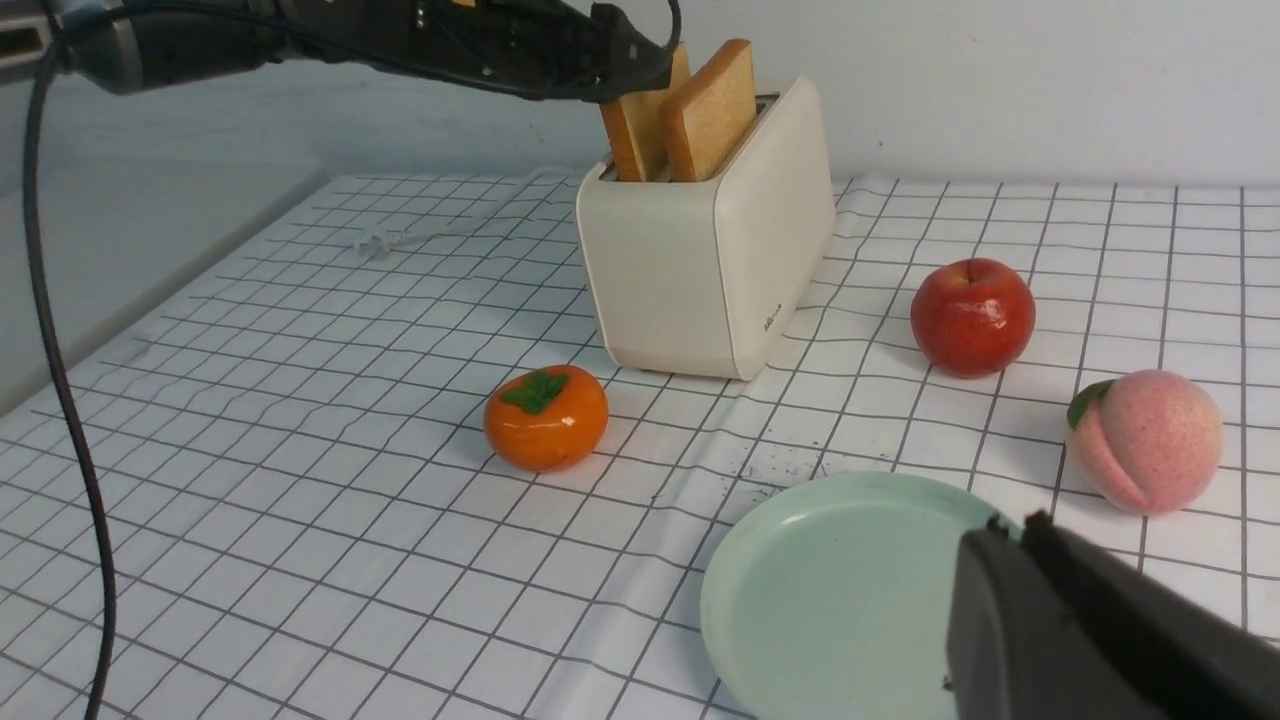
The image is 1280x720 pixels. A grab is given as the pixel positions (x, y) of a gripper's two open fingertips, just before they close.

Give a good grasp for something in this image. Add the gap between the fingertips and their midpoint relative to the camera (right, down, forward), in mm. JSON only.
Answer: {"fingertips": [[905, 325], [1043, 313]], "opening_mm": 89, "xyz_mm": [214, -39, 620]}

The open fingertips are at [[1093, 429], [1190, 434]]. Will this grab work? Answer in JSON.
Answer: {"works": false, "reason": "too_narrow"}

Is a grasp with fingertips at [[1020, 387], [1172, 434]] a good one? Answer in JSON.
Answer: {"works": false, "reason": "finger_hits_object"}

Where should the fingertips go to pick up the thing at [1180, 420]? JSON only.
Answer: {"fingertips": [[1054, 427], [1233, 436]]}

